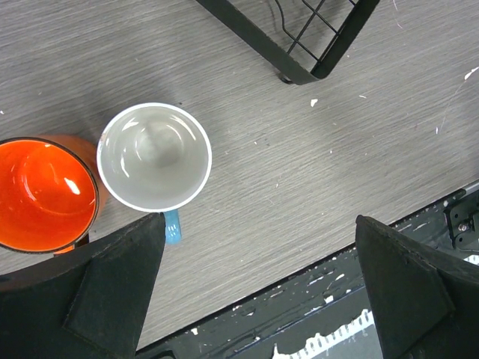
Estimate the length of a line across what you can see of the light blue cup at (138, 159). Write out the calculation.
Actual size ≈ 7.9 cm
Endpoints: (99, 142), (201, 188)
Size in the image = √((201 − 99)² + (188 − 142)²) = 112 px
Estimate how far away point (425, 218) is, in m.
0.456
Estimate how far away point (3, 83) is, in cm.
28.7
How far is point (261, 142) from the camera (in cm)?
36.7
